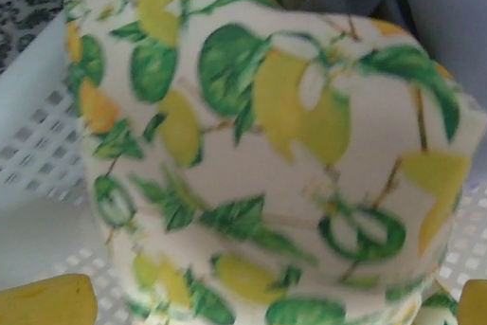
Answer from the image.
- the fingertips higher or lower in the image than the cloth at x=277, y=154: Lower.
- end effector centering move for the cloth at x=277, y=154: 0.0 centimetres to the left, 3.5 centimetres up.
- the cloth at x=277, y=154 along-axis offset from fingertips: 0.9 centimetres.
